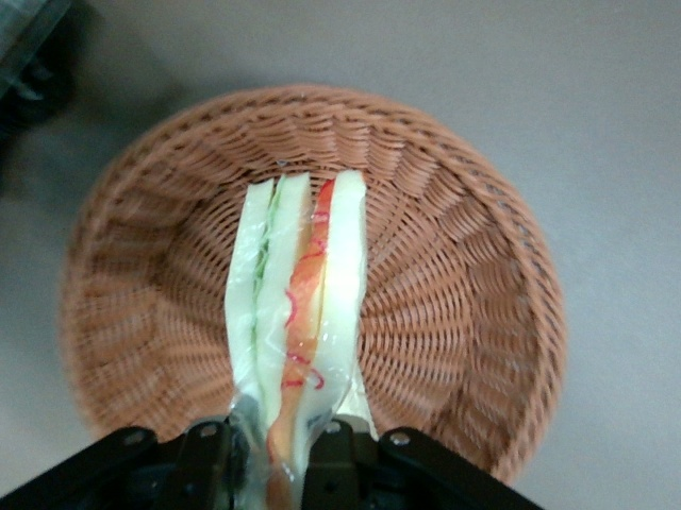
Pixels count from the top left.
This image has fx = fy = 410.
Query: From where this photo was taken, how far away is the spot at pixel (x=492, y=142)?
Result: 253 millimetres
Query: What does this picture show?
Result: A black gripper holds a wrapped sandwich with white bread and an orange-red filling over a round brown wicker basket on a pale grey surface.
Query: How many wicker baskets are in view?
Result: Just one.
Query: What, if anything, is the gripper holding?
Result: It is holding a sandwich in clear plastic wrapping.
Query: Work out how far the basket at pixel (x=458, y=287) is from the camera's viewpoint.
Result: 260 millimetres
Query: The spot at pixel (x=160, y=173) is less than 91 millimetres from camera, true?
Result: No
